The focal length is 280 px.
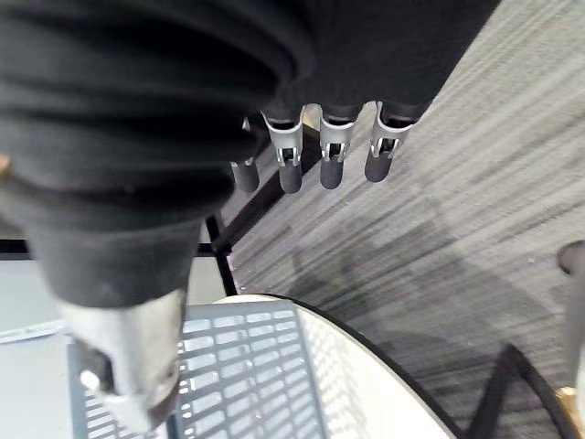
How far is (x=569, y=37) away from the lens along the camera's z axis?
45.3 cm

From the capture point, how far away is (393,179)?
2.114 ft

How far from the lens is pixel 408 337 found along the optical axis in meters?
0.615

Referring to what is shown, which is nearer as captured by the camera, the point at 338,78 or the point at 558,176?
the point at 338,78

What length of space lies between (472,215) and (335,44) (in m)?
0.598

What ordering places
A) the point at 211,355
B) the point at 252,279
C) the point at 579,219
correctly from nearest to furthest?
the point at 211,355 → the point at 579,219 → the point at 252,279

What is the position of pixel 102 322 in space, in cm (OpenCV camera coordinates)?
(-4.4, 2.2, 6.6)

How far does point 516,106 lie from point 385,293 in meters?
0.445

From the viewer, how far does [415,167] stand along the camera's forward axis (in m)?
0.612

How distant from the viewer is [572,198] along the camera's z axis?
45.1 cm

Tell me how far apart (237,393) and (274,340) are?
7.1cm

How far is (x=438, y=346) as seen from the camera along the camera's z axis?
0.575 meters

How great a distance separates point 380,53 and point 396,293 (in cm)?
63.9

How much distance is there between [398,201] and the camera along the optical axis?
2.082 ft

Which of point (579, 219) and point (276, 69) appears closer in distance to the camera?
point (276, 69)

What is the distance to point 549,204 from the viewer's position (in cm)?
47.0

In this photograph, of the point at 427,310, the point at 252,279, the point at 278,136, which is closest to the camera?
the point at 278,136

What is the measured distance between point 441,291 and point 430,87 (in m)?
0.590

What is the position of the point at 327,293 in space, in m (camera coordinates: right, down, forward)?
(0.116, 0.172, 0.754)

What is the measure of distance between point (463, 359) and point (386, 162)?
55.9cm

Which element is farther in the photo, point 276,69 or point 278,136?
point 278,136

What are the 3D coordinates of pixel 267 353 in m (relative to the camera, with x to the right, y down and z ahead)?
(-0.020, 0.138, 0.309)

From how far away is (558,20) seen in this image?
46.1 centimetres
